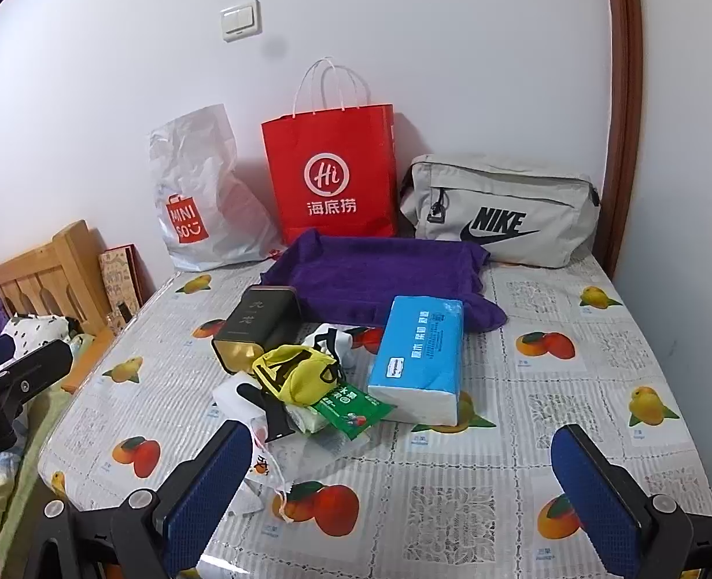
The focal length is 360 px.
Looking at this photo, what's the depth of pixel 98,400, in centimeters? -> Around 42.9 cm.
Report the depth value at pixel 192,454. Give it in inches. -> Around 13.6 in.
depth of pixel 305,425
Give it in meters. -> Around 0.336 m.
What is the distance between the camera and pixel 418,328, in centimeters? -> Around 39.4 cm.
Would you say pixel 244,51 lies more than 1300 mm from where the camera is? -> Nope.
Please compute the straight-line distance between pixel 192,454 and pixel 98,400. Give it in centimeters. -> Around 23.3 cm.
